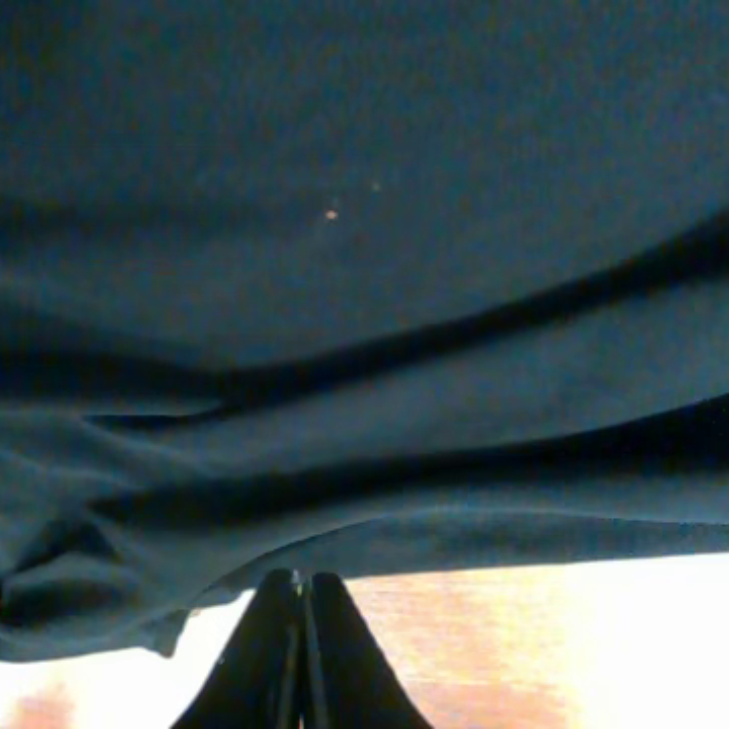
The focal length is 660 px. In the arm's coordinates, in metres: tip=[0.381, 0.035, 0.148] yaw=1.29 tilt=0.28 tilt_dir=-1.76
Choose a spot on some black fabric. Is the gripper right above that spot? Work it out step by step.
Black fabric: at (353, 290)
Where the gripper would land: (428, 273)
Gap right in the picture ≈ -0.027 m
Gap up in the picture ≈ -0.009 m
Picture right, in the arm's axes = (cos(yaw), sin(yaw)) = (cos(1.29), sin(1.29)) = (0.277, 0.961)
Picture up, in the arm's axes = (-sin(yaw), cos(yaw)) = (-0.961, 0.277)
Move = gap right × picture right + gap up × picture up = -0.027 × (0.277, 0.961) + (-0.009) × (-0.961, 0.277) = (0.001, -0.028) m
Target = tip + move = (0.381, 0.035) + (0.001, -0.028) = (0.382, 0.007) m
Distance to move = √(0.001² + (-0.028)²) = 0.028 m
Lined up (within 0.02 m)? 0.028 ≥ 0.02, so no
